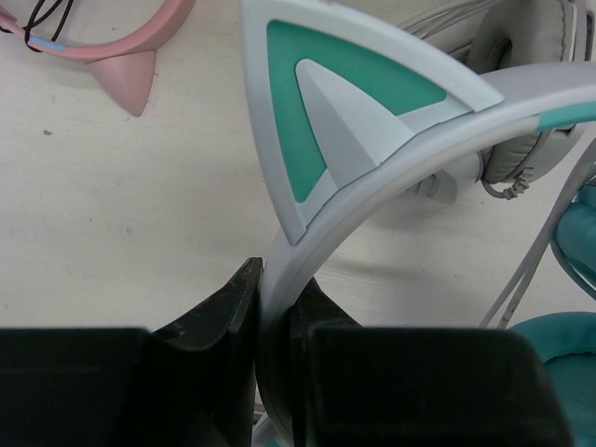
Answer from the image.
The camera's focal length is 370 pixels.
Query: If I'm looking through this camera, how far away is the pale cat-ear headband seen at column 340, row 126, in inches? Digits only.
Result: 3.1
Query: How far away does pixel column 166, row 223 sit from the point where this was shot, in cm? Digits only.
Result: 31.2
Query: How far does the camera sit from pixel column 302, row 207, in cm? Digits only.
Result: 8.7
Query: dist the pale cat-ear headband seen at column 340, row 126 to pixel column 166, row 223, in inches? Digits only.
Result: 10.3
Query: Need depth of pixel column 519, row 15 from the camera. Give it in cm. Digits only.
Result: 19.8
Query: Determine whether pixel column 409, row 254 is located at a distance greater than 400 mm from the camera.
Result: No.
